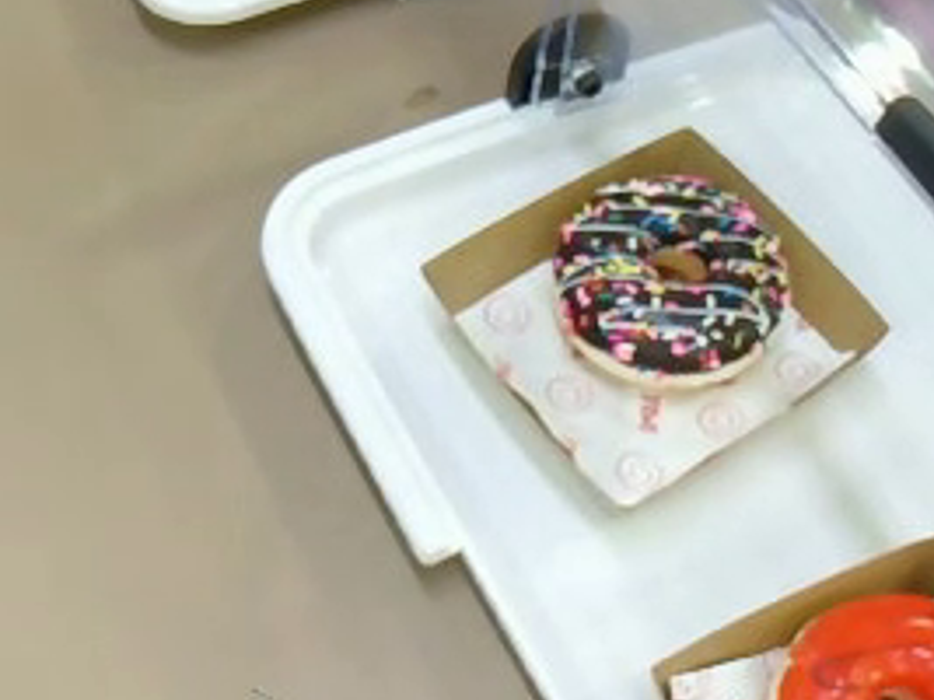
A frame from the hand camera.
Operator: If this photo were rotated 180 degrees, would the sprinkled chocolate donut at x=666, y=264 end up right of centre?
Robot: No.
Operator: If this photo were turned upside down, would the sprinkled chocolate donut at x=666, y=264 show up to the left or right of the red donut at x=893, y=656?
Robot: Right.
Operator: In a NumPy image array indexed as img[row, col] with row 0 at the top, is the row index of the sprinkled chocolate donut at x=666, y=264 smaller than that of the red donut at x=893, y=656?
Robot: Yes.
